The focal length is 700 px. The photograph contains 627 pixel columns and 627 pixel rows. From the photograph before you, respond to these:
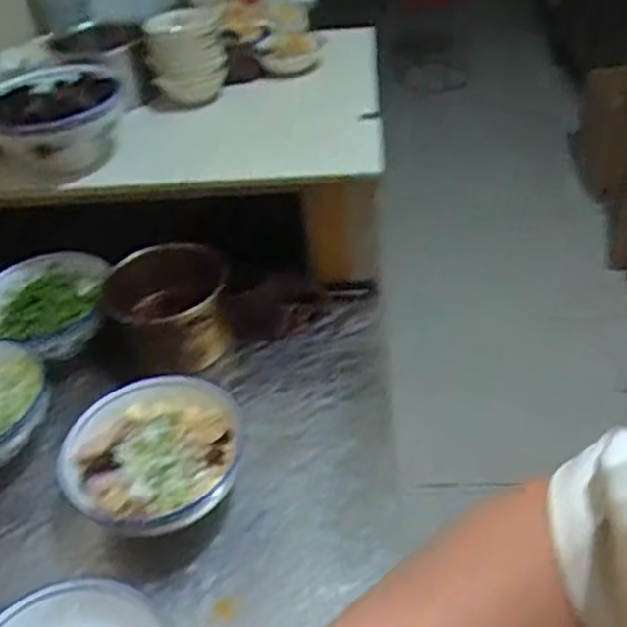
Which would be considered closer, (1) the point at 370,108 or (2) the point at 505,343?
(1) the point at 370,108

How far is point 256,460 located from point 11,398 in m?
0.34

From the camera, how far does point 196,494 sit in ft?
2.48

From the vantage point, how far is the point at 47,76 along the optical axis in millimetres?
982

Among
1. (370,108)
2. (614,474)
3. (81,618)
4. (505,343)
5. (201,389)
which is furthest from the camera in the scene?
(505,343)

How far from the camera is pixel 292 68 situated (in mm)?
1137

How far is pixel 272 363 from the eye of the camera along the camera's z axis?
976 mm

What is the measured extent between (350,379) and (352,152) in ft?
1.26

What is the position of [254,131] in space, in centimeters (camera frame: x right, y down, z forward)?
(-9.7, -29.9, 115.4)

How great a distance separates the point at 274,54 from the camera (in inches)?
44.49

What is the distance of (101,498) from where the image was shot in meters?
0.76

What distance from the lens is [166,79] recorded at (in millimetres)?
1097

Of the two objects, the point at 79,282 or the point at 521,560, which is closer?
the point at 521,560

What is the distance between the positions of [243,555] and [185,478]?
0.11 meters

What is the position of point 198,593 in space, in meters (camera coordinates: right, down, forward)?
(-0.121, 0.294, 0.734)

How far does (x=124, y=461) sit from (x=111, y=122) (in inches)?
17.81

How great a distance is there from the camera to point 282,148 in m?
1.16

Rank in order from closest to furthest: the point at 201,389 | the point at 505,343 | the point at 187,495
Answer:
the point at 187,495 → the point at 201,389 → the point at 505,343

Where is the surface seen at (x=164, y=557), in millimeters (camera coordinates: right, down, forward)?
(-164, 268, 766)

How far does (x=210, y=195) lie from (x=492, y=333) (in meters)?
1.33

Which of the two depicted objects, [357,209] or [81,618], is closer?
[81,618]

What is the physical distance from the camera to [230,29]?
1241mm

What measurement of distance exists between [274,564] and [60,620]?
22.1cm
